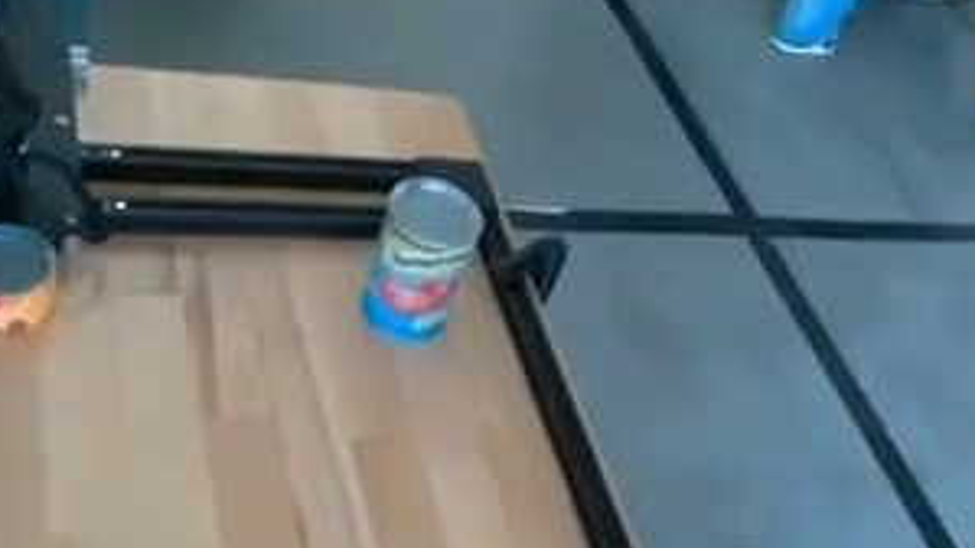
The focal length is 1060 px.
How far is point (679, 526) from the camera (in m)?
1.903
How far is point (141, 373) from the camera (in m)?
0.696
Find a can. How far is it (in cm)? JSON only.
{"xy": [432, 213], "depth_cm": 74.0}
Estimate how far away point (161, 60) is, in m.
2.205
